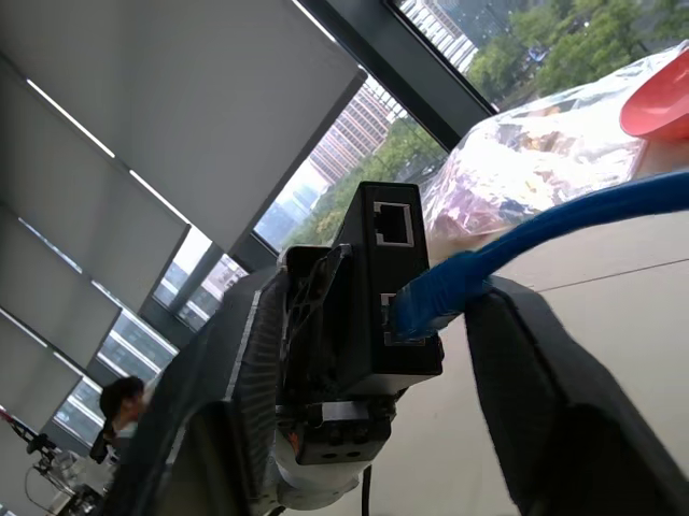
deeper object, the point at (603, 291) vs the point at (453, 285) ... The point at (603, 291).
the point at (259, 295) camera depth ... 8 cm.
farther from camera (the point at (679, 122) vs the point at (371, 285)) ... The point at (679, 122).
the point at (679, 122)–the point at (373, 213) distance ... 38 cm.
spatial distance the point at (453, 285) to the point at (379, 197) ... 5 cm.
sensor-to-point at (373, 213) distance ... 13 cm.
